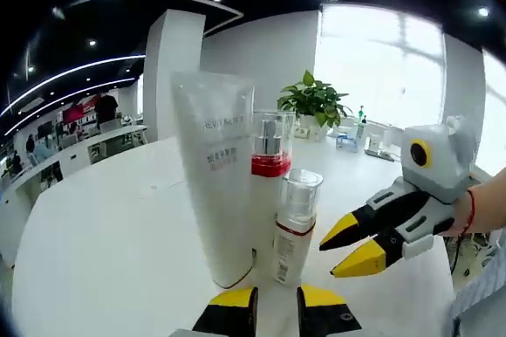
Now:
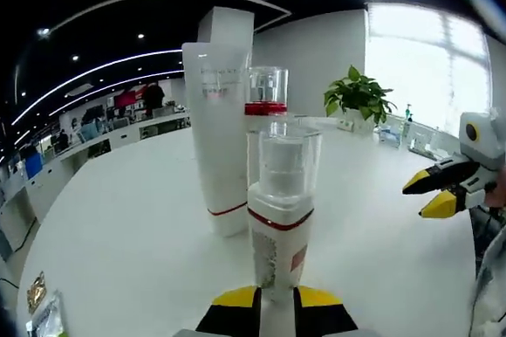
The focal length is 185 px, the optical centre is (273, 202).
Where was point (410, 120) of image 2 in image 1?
[364, 122]
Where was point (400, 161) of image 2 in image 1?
[362, 170]
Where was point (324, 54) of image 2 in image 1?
[273, 57]
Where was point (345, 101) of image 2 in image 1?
[299, 108]
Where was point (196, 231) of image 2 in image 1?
[200, 298]
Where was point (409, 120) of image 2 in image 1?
[363, 121]
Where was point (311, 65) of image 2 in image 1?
[260, 69]
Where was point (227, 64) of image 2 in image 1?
[233, 112]
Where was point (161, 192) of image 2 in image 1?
[136, 245]
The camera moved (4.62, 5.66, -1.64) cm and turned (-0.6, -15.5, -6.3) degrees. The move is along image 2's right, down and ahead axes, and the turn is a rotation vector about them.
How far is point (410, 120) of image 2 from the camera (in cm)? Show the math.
Match in image 1: (364, 122)
Lens distortion: too large to triangulate
Estimated depth ≈ 83.8 cm
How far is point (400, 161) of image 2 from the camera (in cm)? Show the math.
Match in image 1: (362, 170)
Lens distortion: too large to triangulate
Estimated depth ≈ 47.3 cm
